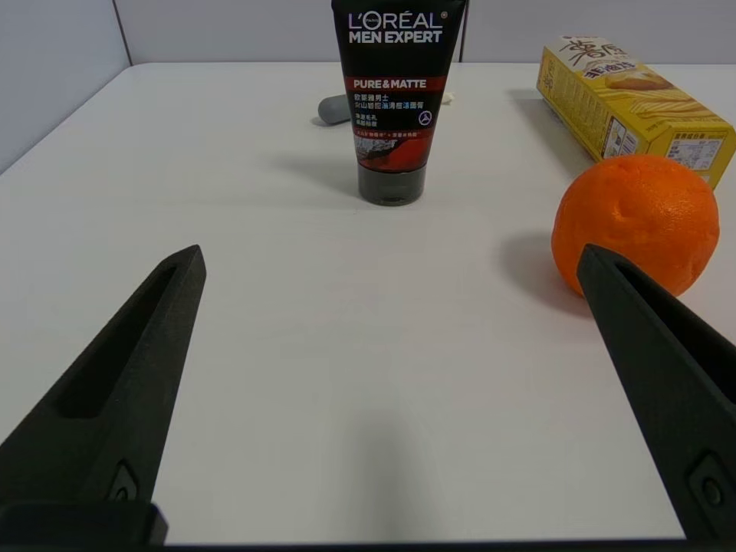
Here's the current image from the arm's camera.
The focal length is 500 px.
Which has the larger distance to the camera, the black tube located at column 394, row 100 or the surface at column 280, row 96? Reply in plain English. The surface at column 280, row 96, it's more distant.
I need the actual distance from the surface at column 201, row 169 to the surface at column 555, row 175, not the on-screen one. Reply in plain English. Looks like 11.0 inches.
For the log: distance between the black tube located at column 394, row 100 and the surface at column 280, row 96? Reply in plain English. Straight line: 9.7 inches.
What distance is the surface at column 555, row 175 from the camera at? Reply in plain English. Its depth is about 15.1 inches.
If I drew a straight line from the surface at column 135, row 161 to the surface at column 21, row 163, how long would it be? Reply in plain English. Estimated: 3.8 inches.
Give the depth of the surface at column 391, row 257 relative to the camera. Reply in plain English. It's roughly 12.1 inches from the lens.
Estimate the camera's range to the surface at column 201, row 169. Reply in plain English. Roughly 15.5 inches.
